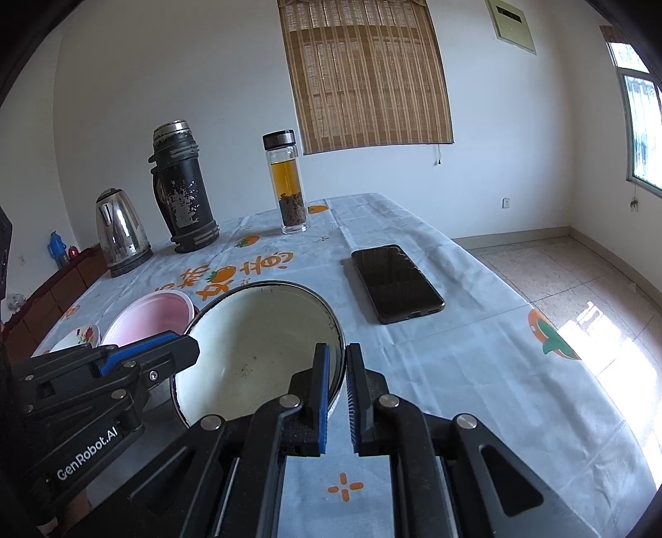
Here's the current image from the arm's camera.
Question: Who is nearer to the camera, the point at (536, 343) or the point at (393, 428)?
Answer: point at (393, 428)

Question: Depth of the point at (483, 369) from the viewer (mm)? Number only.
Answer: 177

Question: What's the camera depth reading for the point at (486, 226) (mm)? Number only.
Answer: 1983

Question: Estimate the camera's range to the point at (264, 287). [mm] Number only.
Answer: 161

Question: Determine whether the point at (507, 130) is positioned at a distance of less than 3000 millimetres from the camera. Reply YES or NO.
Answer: YES.

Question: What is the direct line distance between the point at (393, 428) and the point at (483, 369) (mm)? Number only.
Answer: 154

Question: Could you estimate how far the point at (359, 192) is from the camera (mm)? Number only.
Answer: 1815

